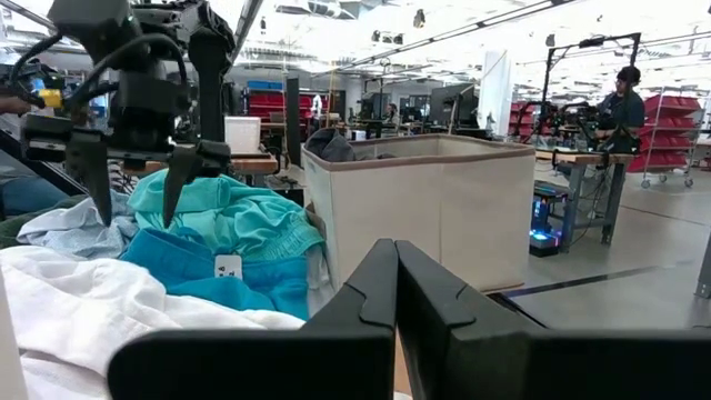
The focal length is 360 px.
**Measure how much further back the spot at pixel (654, 316) is relative to the spot at pixel (163, 103). Roughly is fine. Answer in a sentence.**
Taking the spot at pixel (163, 103) as the reference, the spot at pixel (654, 316) is farther away by 7 ft.

**Can you tell me whether the spot at pixel (234, 133) or the spot at pixel (177, 93) is closer to the camera? Answer in a sentence.**
Weighing the spot at pixel (234, 133) against the spot at pixel (177, 93) for camera distance, the nearer is the spot at pixel (177, 93).

**How far from the camera would you say the spot at pixel (589, 240) is? Roughly is fine. Answer in a sentence.**
The camera depth at the spot at pixel (589, 240) is 13 ft.

**what depth is the spot at pixel (504, 17) at
Roughly is fine. Answer in a sentence.**
The spot at pixel (504, 17) sits 16 ft from the camera.

